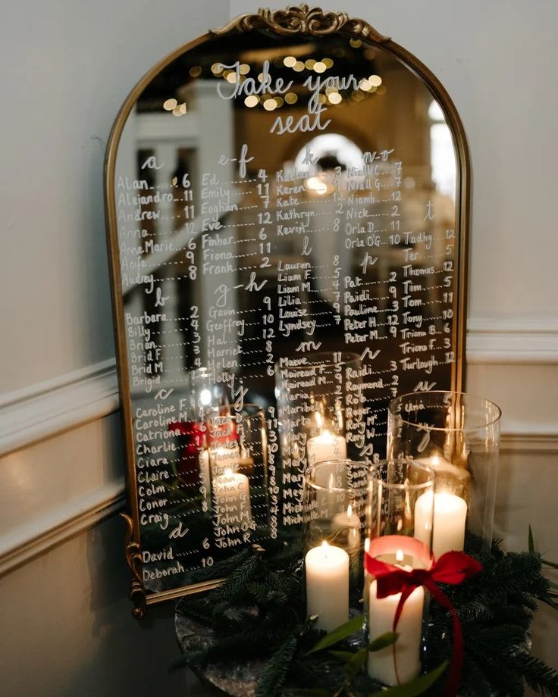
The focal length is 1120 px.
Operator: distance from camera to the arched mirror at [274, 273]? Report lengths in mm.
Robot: 1681 mm.
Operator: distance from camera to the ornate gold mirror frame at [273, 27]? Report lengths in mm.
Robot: 1612 mm.
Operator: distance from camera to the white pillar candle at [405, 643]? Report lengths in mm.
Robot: 1422 mm.
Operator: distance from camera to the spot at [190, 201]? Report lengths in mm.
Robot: 1620 mm.
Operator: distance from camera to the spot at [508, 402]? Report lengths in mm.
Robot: 1845 mm.
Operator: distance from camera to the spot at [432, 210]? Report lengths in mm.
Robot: 1732 mm.
